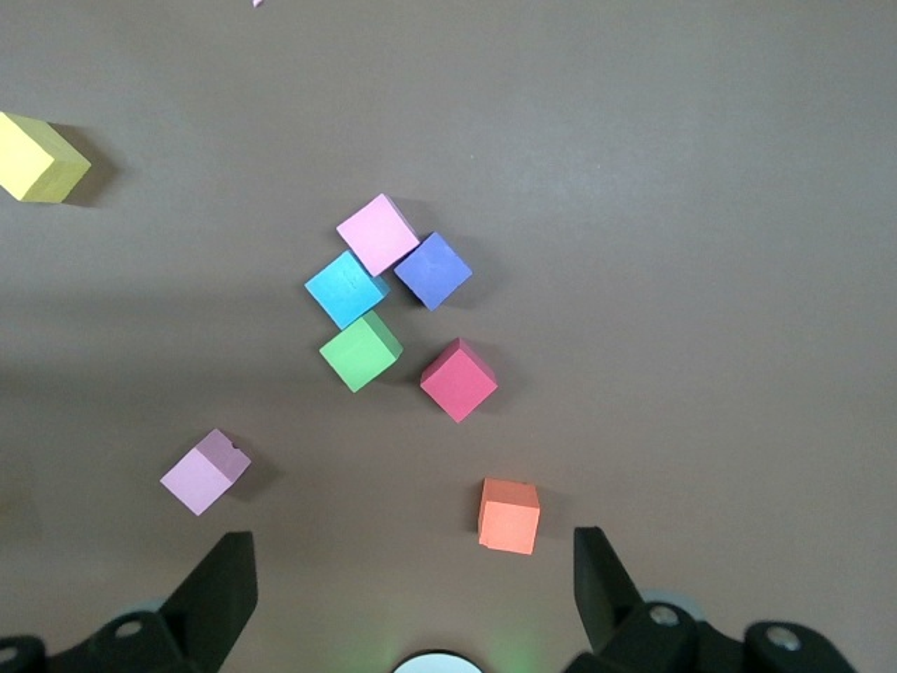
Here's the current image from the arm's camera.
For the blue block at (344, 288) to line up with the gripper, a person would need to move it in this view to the right.
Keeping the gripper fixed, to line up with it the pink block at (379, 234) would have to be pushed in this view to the right.
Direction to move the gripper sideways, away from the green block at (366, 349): right.
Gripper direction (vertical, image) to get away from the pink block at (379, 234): down.
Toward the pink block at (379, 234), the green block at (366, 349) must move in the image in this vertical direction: up.
